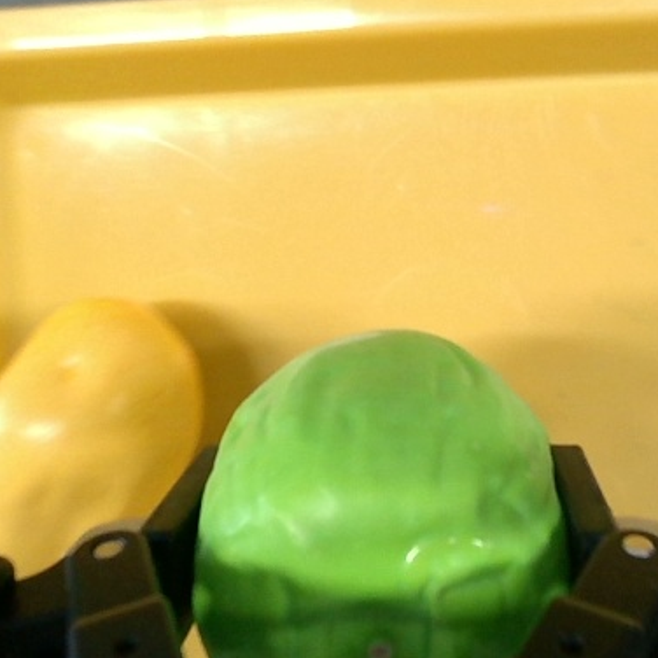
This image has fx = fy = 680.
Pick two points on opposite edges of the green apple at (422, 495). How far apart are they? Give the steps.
Physical span ≈ 6.5 cm
Edges: (203, 495), (557, 495)
Apparent span = 557 − 203 = 354 px
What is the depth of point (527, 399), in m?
0.224
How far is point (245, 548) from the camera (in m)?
0.112
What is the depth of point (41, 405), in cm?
18.4
